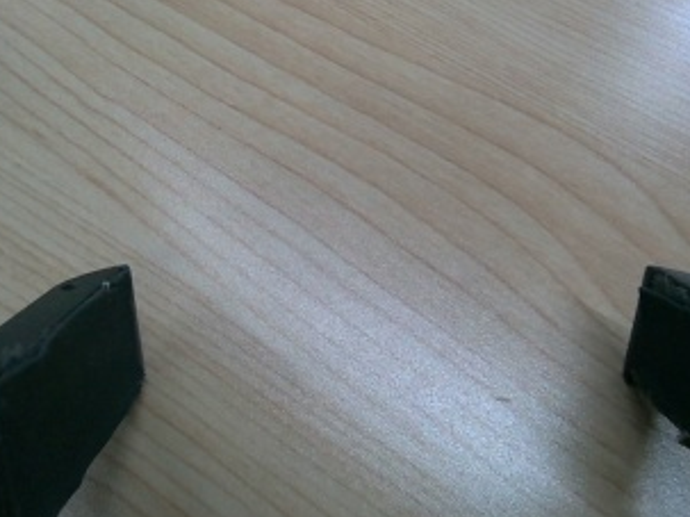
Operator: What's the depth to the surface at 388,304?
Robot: about 10.3 cm
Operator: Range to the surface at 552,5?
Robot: about 14.3 cm
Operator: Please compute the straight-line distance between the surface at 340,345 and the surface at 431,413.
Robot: about 2.2 cm
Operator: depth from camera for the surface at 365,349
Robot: about 9.9 cm
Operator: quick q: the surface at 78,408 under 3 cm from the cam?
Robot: no
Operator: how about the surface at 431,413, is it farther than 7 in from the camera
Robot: no
